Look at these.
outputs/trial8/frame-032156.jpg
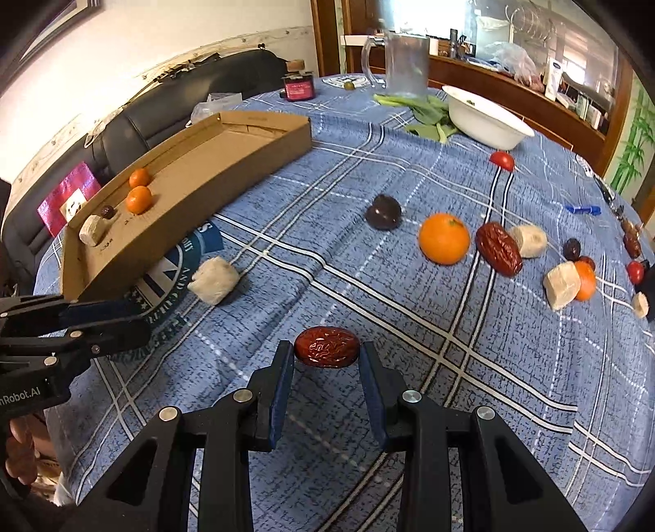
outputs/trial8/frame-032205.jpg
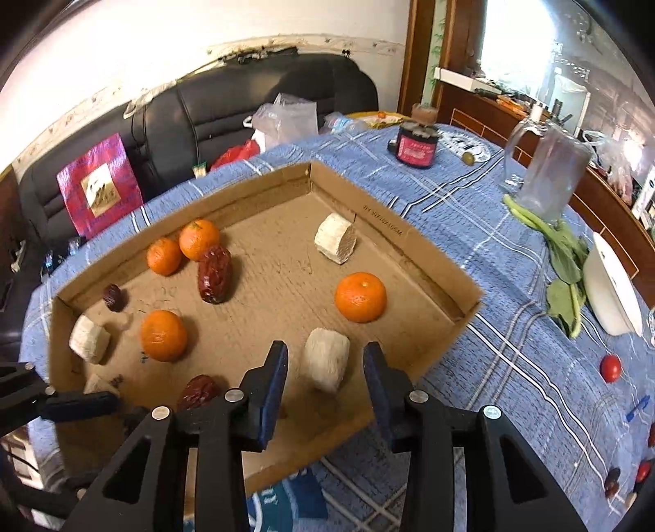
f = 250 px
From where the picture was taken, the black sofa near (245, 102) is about 77 cm away.
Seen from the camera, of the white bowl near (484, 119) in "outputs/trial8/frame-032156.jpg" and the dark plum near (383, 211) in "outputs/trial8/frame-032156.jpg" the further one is the white bowl.
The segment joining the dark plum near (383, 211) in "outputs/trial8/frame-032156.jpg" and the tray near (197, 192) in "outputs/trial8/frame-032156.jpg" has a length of 15 cm.
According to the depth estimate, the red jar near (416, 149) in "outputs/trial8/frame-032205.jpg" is 29 cm from the camera.
